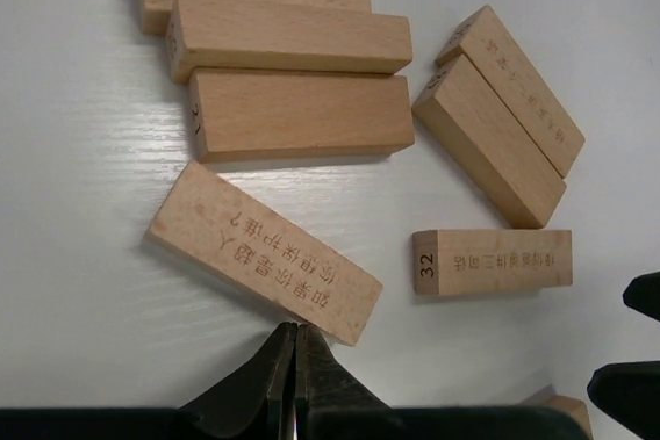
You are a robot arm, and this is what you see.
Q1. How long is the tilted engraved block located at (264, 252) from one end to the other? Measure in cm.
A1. 7.4 centimetres

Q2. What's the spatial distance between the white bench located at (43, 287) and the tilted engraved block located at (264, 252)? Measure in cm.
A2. 6.2 centimetres

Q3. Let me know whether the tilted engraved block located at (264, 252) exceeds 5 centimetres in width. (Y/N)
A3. N

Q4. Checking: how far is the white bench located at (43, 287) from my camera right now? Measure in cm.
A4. 12.5 centimetres

